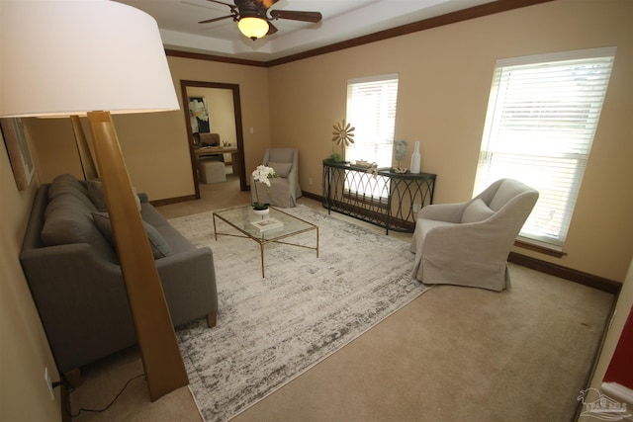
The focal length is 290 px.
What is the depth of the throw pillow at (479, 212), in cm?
257.6
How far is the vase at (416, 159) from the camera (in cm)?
342.4
